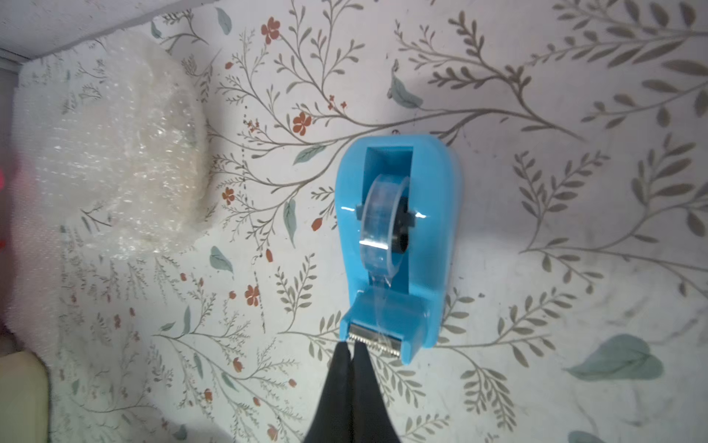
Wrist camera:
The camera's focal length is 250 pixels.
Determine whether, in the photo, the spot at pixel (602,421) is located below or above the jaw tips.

Below.

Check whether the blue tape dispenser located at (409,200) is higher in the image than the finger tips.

Yes.

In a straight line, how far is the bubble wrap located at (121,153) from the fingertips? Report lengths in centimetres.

22.9

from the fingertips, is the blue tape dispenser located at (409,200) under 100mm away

Yes.

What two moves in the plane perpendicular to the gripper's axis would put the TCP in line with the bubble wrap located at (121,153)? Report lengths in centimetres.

18.3 left, then 4.3 up

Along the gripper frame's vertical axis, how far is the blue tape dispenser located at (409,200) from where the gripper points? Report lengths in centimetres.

4.7 up

